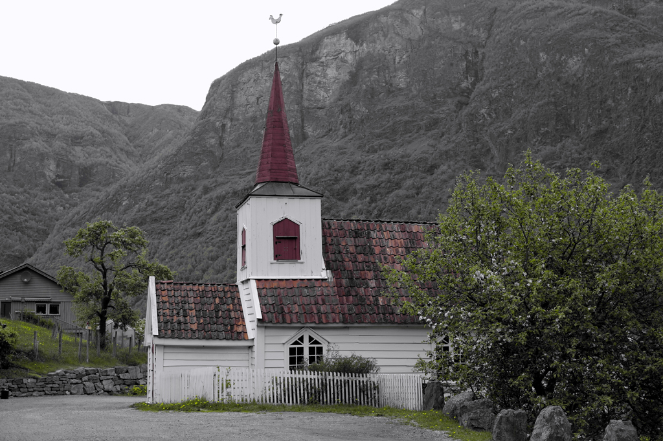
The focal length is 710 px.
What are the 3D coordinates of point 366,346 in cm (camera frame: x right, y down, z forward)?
(111, 394, 2219)

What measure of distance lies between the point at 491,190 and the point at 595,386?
4.75 m

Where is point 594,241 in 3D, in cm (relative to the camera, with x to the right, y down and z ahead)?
(559, 45, 1502)

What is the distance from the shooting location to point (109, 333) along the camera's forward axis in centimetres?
4769

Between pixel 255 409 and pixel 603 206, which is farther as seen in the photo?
pixel 255 409

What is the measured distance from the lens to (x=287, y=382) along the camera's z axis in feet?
66.4

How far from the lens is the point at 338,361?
815 inches

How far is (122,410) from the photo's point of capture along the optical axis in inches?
798

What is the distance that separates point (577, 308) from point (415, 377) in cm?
697

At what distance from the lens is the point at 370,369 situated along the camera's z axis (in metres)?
20.9

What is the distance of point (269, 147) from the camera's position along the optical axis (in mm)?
25156

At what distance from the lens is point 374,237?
24328mm

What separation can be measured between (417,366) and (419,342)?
6180mm

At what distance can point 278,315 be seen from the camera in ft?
71.2

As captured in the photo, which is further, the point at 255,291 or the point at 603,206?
the point at 255,291

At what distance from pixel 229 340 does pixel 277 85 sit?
1011cm

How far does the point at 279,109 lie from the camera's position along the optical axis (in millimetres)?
25781

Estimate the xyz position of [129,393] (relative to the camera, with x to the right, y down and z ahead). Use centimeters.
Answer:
(-916, 785, 3209)

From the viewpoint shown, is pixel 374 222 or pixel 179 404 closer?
pixel 179 404

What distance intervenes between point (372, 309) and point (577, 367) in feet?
29.9

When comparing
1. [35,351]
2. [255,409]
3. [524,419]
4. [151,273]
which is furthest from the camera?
[151,273]

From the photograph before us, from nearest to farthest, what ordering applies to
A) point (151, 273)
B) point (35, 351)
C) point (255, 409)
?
point (255, 409), point (35, 351), point (151, 273)

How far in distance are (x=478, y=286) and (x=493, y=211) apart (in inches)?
68.3
